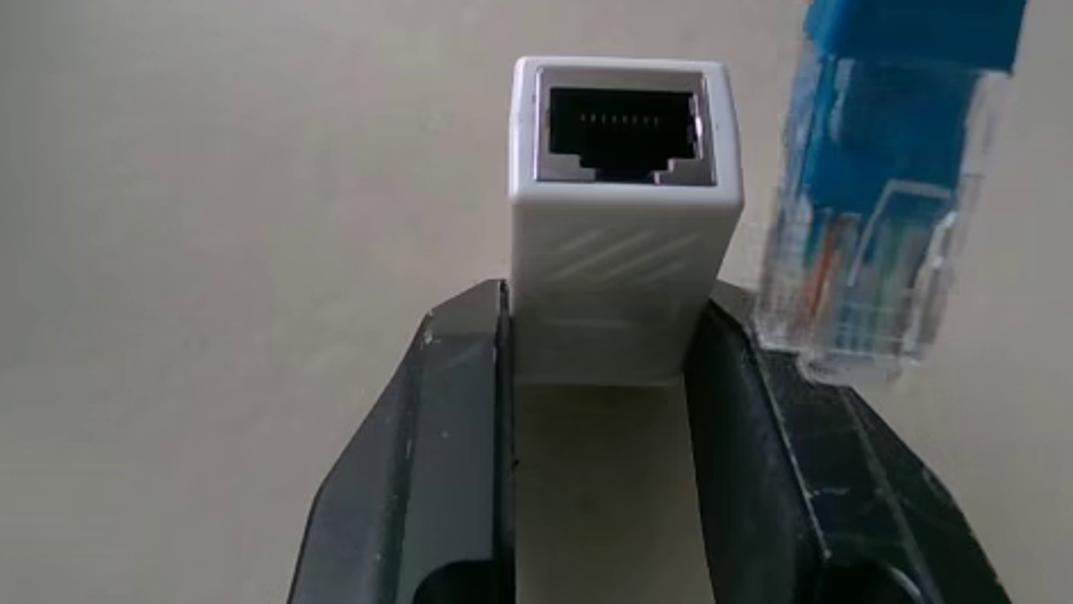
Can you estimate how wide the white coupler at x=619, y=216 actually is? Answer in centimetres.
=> 1.9 centimetres
